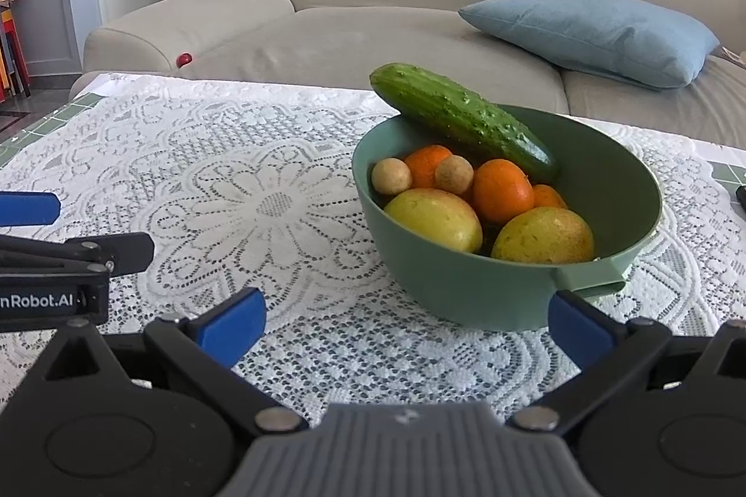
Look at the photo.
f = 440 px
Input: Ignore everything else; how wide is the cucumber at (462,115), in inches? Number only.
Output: 1.6
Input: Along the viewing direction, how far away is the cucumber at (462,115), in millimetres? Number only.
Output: 305
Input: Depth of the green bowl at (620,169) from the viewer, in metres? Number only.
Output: 0.289
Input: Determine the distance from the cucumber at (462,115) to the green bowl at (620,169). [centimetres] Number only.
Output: 12.1
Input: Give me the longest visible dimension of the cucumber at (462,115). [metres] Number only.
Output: 0.155
